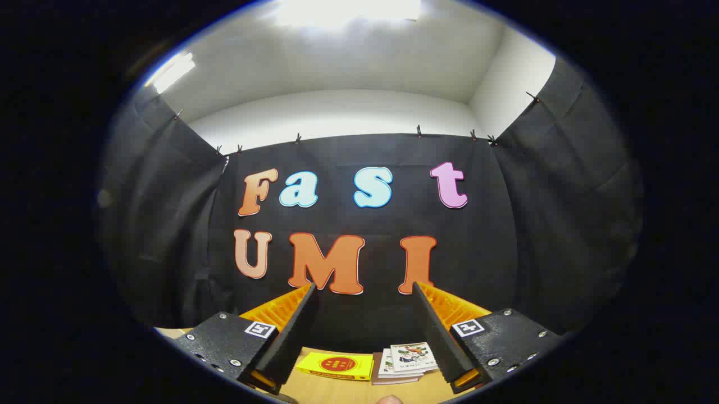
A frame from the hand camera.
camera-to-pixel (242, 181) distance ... 1.04 m
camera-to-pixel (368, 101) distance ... 1.77 m
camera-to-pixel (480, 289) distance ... 0.62 m
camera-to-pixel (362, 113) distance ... 1.70 m
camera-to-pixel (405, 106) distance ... 1.77 m
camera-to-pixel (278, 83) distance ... 1.61 m
